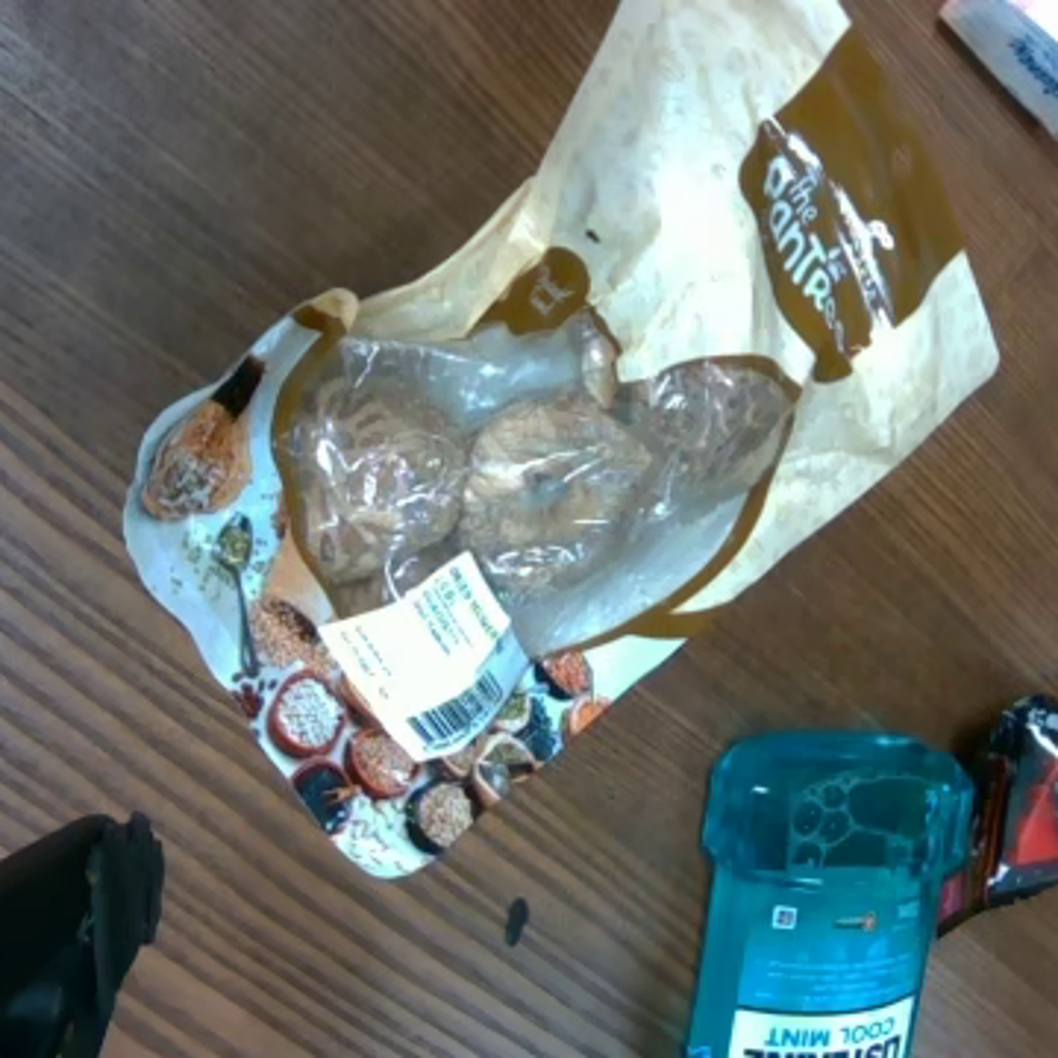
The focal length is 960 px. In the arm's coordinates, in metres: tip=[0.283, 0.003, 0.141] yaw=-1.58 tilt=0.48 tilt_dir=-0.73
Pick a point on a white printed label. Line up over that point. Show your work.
White printed label: pixel (427, 650)
Spot straight below the gripper: (430, 628)
Offset right in the image: about 0.000 m
Offset up in the image: about -0.006 m
Image right, in the arm's axes = (cos(yaw), sin(yaw)) = (cos(-1.58), sin(-1.58)) = (-0.009, -1.000)
Image up, in the arm's axes = (-sin(yaw), cos(yaw)) = (1.000, -0.009)
Move = offset right * image right + offset up * image up = 0.000 * (-0.009, -1.000) + (-0.006) * (1.000, -0.009) = (-0.006, 0.000) m
Goal = tip + move = (0.283, 0.003) + (-0.006, 0.000) = (0.277, 0.003) m
Length of the move = sqrt((-0.006)^2 + 0.000^2) = 0.006 m
Lined up before moving (within 0.02 m)? 0.006 < 0.02, so yes
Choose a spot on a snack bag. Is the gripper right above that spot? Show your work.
Snack bag: pixel (512, 454)
Spot straight below the gripper: (430, 628)
Offset right in the image: about 0.018 m
Offset up in the image: about 0.039 m
Image right, in the arm's axes = (cos(yaw), sin(yaw)) = (cos(-1.58), sin(-1.58)) = (-0.009, -1.000)
Image up, in the arm's axes = (-sin(yaw), cos(yaw)) = (1.000, -0.009)
Move = offset right * image right + offset up * image up = 0.018 * (-0.009, -1.000) + 0.039 * (1.000, -0.009) = (0.039, -0.018) m
Goal = tip + move = (0.283, 0.003) + (0.039, -0.018) = (0.322, -0.015) m
Length of the move = sqrt(0.039^2 + (-0.018)^2) = 0.043 m
Lined up (within 0.02 m)? 0.043 >= 0.02, so no
